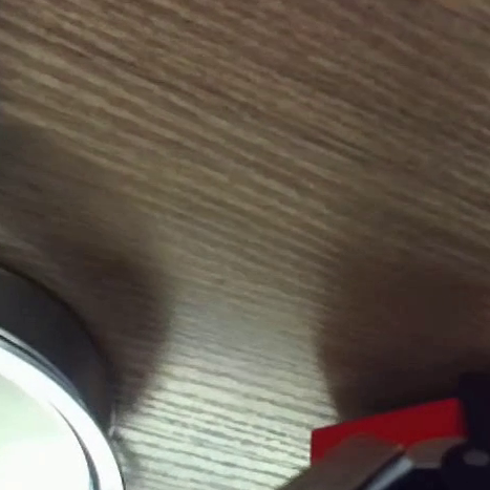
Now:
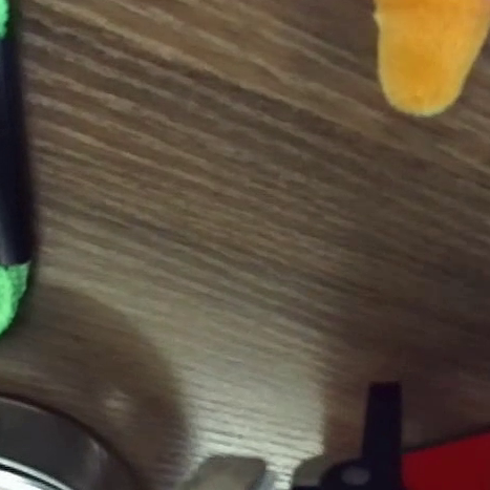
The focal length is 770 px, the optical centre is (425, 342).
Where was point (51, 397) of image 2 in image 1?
[10, 254]
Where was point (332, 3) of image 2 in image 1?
out of view
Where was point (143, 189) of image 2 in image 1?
[105, 12]
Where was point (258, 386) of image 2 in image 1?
[235, 253]
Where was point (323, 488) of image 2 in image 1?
on the gripper
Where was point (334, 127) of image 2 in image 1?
out of view
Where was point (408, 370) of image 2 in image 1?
[397, 241]
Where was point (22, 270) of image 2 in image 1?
out of view
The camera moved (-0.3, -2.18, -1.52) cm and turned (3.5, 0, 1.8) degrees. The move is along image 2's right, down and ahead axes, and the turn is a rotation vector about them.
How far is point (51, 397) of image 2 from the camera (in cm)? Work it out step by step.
In image 1: (10, 254)
Lens distortion: small
Corrected for the turn = (10, 254) rotated by (-3.5, 0, -1.8) degrees = (10, 314)
Parallax in y = 314 − 397 = -83 px
Pixels from centre = 314 − 342 = -28 px
Depth = (focal length × move down − pixels from centre × move ahead) / parallax = (770 × (-2.18) − (-28) × (-1.52)) / (-83) = (-1678.6 − 42.56) / (-83) = -1721.16 / (-83) = 20.7 cm
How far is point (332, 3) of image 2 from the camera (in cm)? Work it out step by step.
In image 1: out of view, so can't triangulate
Depth ≈ 16.9 cm
